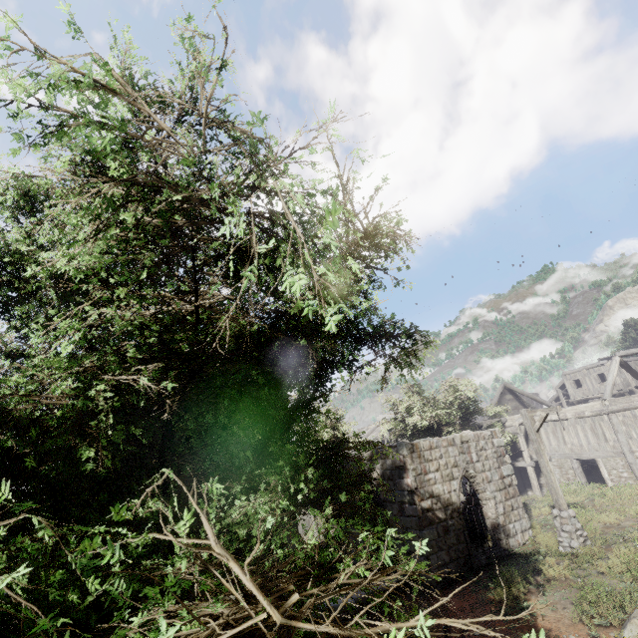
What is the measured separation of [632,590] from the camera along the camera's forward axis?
7.93m

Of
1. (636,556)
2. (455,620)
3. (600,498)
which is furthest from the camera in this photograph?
(600,498)

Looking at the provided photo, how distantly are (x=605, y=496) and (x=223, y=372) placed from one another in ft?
61.8

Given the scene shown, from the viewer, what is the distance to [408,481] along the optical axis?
1216 centimetres

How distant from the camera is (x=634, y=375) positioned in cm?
2400

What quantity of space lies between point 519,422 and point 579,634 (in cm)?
1734

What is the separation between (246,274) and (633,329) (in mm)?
104118

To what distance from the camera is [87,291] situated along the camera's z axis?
15.5 ft

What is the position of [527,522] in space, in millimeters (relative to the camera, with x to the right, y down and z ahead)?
(9043, 8827, 13812)

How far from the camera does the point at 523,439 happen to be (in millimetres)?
22422

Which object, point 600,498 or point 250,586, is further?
point 600,498

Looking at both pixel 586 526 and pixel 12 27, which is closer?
pixel 12 27

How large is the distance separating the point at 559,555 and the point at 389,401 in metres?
14.5

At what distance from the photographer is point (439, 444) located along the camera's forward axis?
1338 centimetres

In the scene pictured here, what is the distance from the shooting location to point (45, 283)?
13.4 ft

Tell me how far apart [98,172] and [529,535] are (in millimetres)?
18771

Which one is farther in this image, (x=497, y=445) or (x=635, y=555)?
(x=497, y=445)

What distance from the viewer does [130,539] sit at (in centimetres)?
167

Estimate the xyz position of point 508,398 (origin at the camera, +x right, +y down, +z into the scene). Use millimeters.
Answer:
(18352, 7659, 30828)

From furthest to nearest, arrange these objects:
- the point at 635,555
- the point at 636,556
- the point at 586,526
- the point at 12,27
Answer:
the point at 586,526
the point at 635,555
the point at 636,556
the point at 12,27

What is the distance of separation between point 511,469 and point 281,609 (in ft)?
55.1

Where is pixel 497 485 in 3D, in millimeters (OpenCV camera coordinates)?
(7796, 7275, 13898)

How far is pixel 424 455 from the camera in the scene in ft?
42.0
